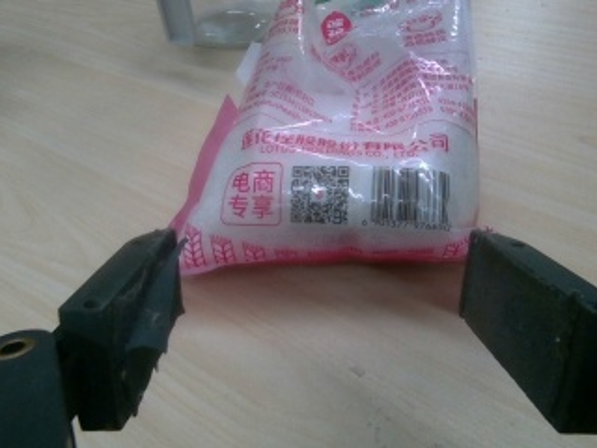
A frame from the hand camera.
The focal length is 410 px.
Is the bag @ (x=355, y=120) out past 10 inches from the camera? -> no
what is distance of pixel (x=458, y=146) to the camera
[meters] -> approx. 0.154 meters
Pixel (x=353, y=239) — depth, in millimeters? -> approx. 151 millimeters
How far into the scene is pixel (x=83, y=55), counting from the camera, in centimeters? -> approx. 32.6 centimeters
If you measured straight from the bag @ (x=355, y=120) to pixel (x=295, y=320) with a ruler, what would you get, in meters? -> approx. 0.088 meters
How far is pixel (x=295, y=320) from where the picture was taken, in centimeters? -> approx. 16.5 centimeters
